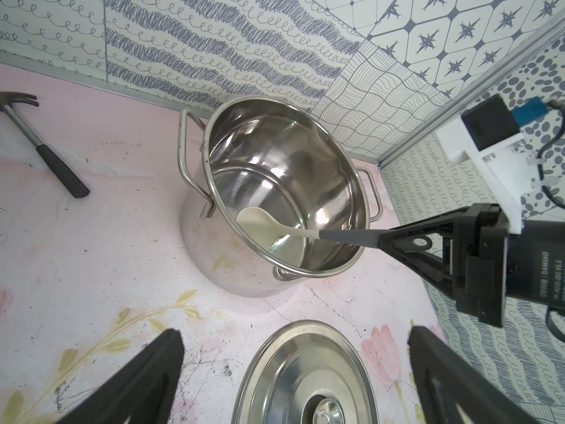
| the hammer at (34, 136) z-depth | 33.2 centimeters |
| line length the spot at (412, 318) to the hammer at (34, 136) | 77.3 centimeters |
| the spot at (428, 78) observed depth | 57.5 centimeters |
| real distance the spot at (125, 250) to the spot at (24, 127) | 19.9 centimeters |
